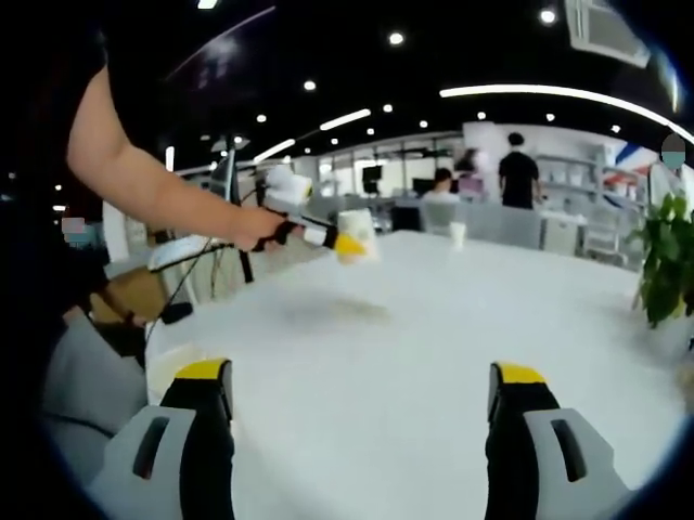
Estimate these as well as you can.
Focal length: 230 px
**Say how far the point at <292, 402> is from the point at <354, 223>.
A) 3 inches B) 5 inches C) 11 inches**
C

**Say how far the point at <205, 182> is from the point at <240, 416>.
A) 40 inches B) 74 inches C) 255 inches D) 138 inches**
C

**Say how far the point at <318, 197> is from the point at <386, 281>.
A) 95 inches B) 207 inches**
B

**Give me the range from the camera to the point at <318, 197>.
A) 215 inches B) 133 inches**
A

